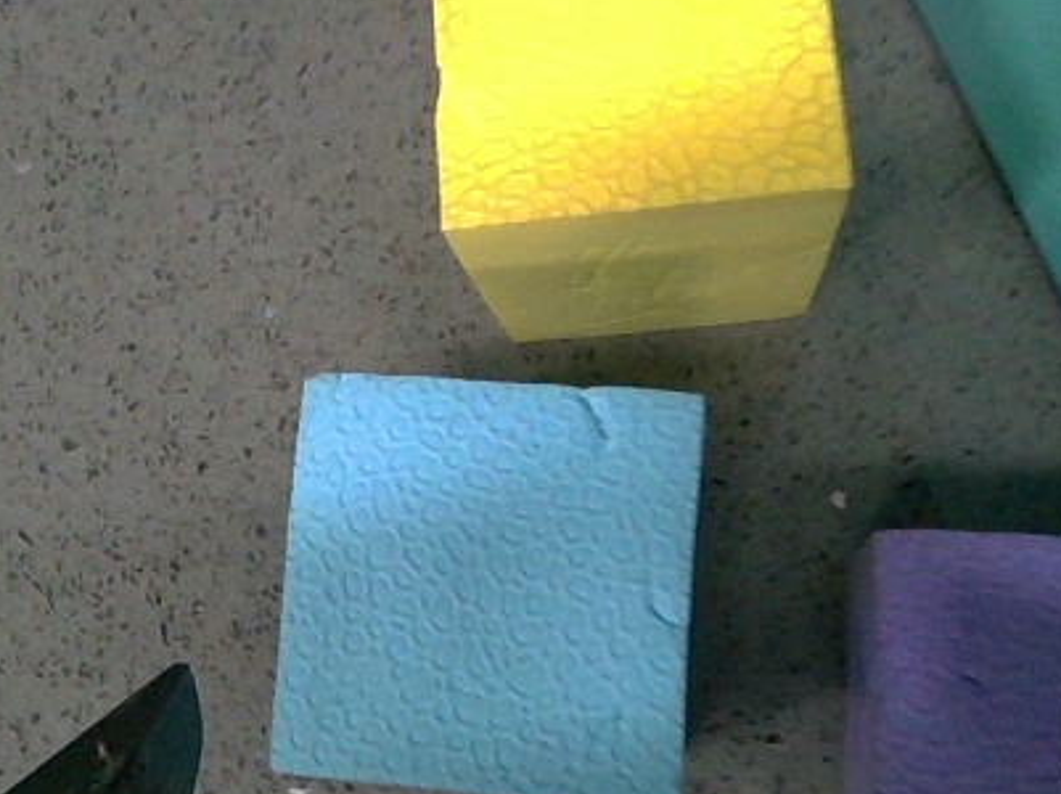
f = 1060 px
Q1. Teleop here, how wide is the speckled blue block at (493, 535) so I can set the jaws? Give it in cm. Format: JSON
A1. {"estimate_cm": 6}

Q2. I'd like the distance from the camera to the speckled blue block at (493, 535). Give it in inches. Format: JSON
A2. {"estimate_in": 6}

